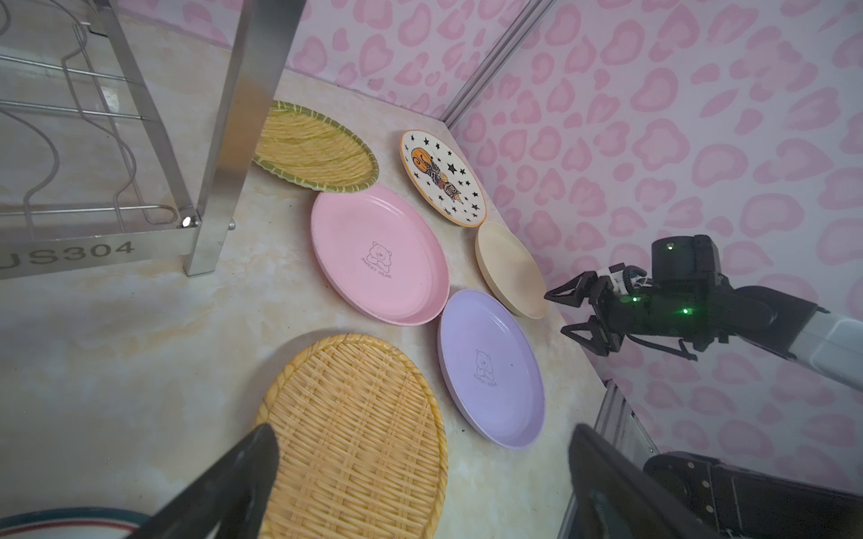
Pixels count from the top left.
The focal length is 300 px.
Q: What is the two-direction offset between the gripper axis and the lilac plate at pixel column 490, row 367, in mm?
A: Right by 98 mm and down by 224 mm.
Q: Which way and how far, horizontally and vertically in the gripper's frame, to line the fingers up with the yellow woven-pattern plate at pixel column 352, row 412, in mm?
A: Left by 61 mm and down by 137 mm.
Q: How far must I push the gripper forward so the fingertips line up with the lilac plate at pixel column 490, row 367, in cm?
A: 26.2 cm.
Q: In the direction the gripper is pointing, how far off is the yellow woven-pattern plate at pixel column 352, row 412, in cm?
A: 12.1 cm.
